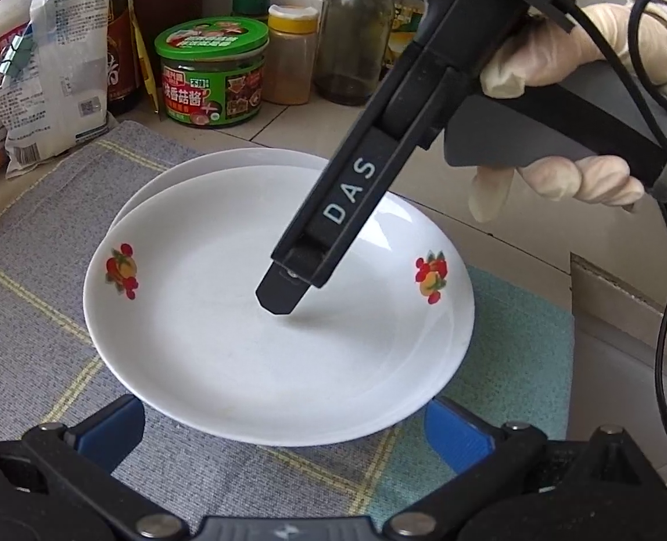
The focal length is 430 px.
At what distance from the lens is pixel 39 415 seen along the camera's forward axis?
180 millimetres

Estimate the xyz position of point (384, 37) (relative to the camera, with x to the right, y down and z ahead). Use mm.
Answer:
(56, -236, 393)

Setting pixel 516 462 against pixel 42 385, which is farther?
pixel 42 385

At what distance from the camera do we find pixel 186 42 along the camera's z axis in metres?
0.33

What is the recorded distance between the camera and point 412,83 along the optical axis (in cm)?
12.0

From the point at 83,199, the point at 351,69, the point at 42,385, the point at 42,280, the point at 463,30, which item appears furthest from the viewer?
the point at 351,69

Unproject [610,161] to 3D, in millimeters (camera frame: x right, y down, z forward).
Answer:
(108, -43, 139)

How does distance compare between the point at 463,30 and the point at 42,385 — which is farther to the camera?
the point at 42,385

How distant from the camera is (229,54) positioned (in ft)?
1.04

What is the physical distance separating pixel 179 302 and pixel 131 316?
26 mm

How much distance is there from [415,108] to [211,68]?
26.5cm

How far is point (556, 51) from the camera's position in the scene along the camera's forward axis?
120 mm

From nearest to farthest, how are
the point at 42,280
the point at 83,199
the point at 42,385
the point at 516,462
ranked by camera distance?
the point at 516,462 < the point at 42,385 < the point at 42,280 < the point at 83,199

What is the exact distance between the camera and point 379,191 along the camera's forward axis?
13.6 centimetres

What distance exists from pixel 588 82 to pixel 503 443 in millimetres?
131

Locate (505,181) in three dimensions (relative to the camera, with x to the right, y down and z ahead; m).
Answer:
(0.074, -0.039, 0.174)

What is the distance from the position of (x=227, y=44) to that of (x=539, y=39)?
0.909 feet

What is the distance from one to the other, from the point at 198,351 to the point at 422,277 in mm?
111

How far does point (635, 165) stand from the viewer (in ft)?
0.46

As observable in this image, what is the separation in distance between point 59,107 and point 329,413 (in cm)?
31.8

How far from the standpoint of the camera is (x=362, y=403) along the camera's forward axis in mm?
169

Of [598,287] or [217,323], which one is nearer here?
[217,323]

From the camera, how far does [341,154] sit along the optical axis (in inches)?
5.11
